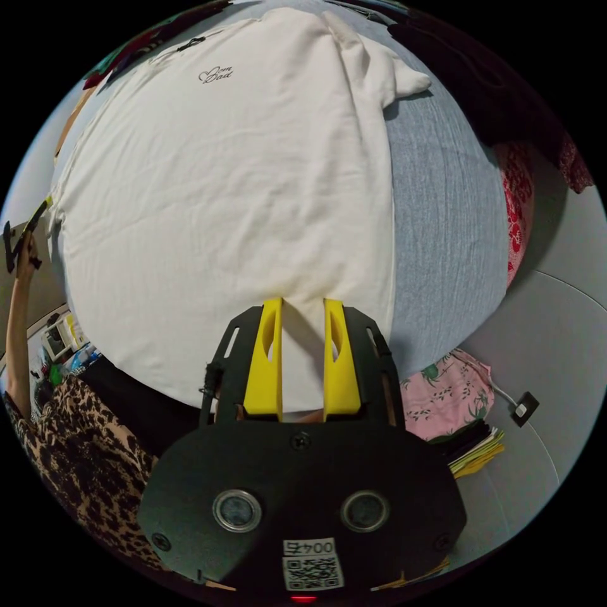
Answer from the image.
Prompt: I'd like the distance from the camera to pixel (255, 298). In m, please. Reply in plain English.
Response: Looking through the camera, pixel (255, 298) is about 0.171 m away.

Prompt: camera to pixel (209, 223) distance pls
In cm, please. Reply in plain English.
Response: Pixel (209, 223) has a depth from the camera of 14.1 cm.

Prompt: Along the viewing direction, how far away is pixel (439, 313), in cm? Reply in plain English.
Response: The estimated depth of pixel (439, 313) from the camera is 20.1 cm.

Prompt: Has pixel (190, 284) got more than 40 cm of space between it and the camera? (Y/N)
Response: N.

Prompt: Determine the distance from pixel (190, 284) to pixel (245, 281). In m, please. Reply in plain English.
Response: Pixel (190, 284) and pixel (245, 281) sit about 0.063 m from each other.

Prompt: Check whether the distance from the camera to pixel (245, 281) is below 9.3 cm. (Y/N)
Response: N.

